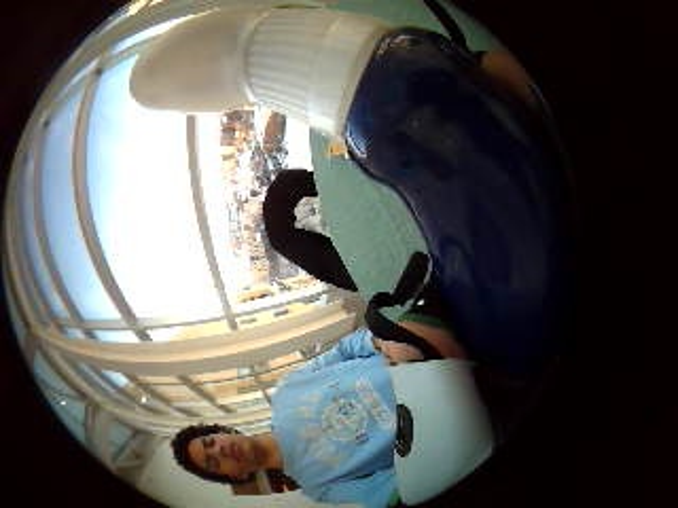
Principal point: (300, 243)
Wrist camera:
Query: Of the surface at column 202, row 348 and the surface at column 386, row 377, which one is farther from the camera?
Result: The surface at column 202, row 348.
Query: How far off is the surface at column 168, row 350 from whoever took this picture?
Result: Approximately 110.2cm.
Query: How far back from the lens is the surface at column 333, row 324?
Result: Looks like 146.3cm.
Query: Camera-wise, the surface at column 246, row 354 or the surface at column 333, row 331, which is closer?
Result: The surface at column 246, row 354, by the look of it.
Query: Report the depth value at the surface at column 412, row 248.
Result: The camera is 22.7cm from the surface at column 412, row 248.
